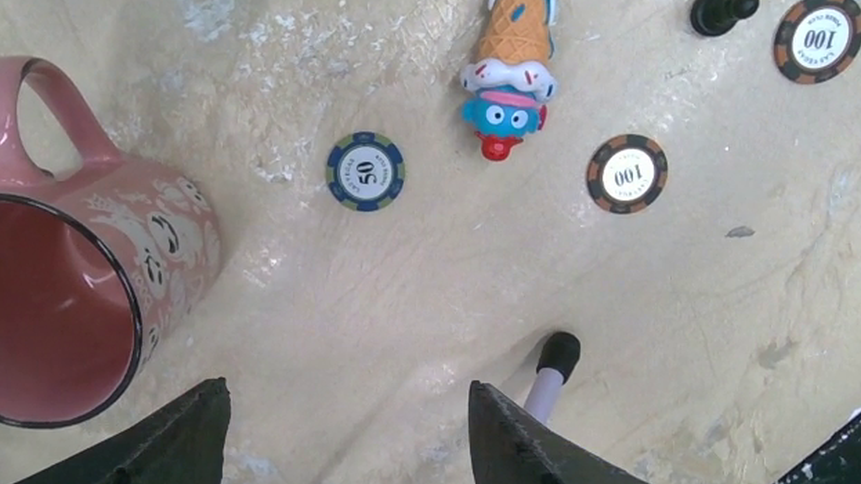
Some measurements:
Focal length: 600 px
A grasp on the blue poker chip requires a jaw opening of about 3.8 cm.
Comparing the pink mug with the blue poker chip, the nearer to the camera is the pink mug.
